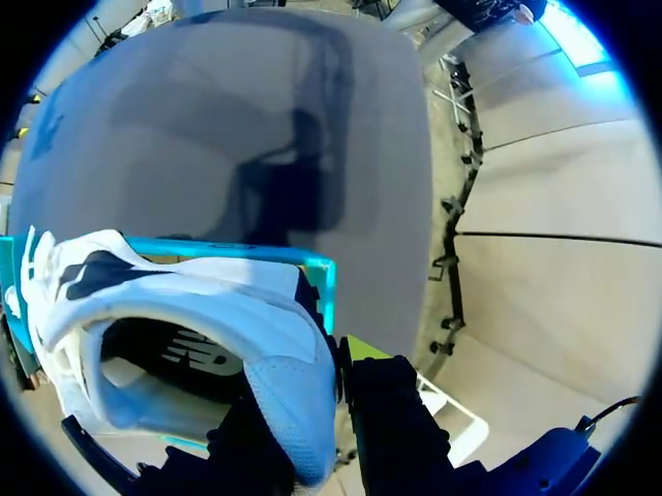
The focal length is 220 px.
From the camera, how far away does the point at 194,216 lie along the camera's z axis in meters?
0.30

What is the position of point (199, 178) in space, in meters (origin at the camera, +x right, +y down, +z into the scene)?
(-0.211, -0.121, 0.295)

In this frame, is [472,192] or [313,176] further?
[472,192]

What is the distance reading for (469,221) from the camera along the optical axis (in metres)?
1.12

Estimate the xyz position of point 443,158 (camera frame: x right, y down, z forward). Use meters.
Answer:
(0.791, -0.657, 1.271)

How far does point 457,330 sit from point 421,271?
52.38 inches

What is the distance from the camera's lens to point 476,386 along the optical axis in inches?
37.87

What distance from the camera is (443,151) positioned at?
4.165ft

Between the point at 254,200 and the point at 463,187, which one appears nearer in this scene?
the point at 254,200

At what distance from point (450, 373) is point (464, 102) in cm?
221.5

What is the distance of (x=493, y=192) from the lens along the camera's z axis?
1019 mm

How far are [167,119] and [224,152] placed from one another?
0.16 metres

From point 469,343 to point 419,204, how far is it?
4.465 ft

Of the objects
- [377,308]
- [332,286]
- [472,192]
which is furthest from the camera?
[472,192]

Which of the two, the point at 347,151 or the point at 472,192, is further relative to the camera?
the point at 472,192

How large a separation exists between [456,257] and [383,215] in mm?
1107

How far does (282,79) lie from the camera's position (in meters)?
0.31

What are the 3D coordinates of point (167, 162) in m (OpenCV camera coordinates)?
(-0.279, -0.156, 0.276)

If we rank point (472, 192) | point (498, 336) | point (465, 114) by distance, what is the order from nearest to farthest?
point (498, 336) < point (472, 192) < point (465, 114)

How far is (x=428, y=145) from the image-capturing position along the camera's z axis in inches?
15.32

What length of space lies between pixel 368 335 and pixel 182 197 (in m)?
0.41

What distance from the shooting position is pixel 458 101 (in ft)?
4.22

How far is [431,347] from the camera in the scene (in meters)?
1.33
